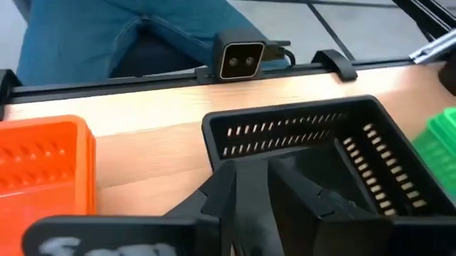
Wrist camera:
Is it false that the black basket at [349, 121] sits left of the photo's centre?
Yes.
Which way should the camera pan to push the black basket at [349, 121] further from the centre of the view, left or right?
Left.
